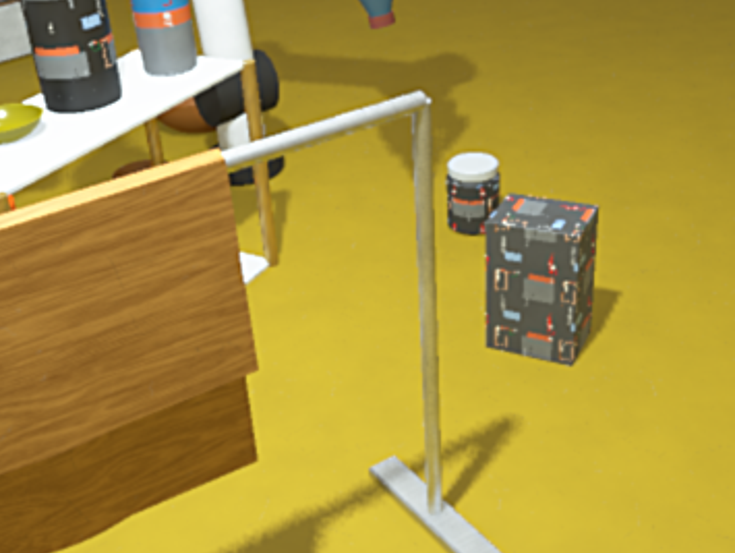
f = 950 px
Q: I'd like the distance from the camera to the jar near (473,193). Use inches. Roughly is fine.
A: 49 inches.
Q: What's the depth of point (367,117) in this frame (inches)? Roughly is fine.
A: 24 inches.
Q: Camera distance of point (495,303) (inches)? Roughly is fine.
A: 40 inches.
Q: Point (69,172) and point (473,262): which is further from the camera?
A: Point (69,172).
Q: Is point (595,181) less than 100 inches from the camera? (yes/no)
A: Yes.
